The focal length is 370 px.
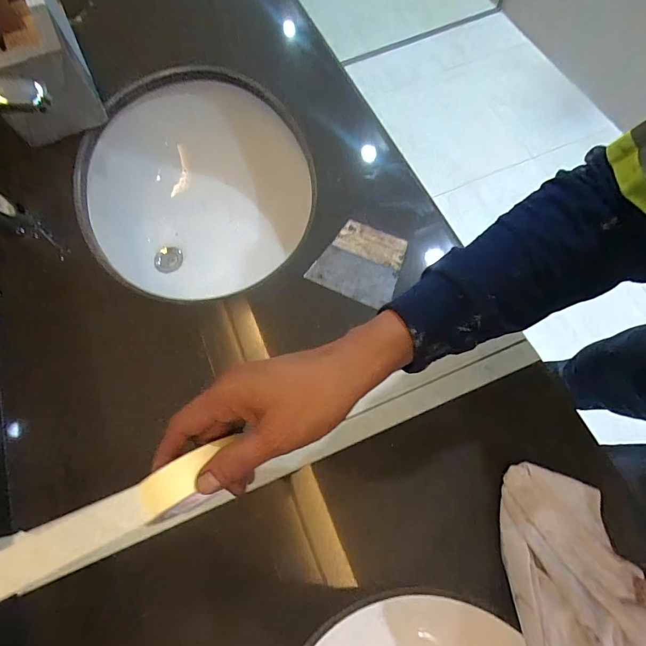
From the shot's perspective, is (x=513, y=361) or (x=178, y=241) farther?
(x=178, y=241)

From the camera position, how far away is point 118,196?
64.4 cm

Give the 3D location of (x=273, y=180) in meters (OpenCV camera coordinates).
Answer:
(-0.117, -0.334, 0.870)

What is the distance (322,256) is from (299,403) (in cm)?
27.2

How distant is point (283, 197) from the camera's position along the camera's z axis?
921 mm

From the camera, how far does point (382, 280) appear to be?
461mm

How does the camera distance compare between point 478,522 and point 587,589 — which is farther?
point 478,522

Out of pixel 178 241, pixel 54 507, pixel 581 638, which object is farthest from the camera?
pixel 178 241

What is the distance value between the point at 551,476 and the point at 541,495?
2.3cm

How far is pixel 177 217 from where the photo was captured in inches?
27.60

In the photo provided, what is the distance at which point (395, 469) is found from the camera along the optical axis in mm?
386

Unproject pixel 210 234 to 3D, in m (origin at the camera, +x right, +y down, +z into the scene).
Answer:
(-0.218, -0.170, 0.718)

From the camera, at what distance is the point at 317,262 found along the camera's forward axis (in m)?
0.467

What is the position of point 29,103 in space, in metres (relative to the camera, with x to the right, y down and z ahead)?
(-0.313, -0.234, 0.396)

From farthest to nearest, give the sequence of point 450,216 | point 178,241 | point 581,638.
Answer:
1. point 450,216
2. point 178,241
3. point 581,638

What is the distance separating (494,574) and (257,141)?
2.571 feet

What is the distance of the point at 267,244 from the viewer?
713 mm

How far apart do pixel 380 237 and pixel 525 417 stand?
26.5 centimetres

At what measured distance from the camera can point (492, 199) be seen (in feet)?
5.157

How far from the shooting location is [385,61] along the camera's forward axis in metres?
1.794

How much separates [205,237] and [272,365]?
1.785ft

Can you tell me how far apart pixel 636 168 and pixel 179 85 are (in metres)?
0.660

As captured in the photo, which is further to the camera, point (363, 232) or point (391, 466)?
point (363, 232)
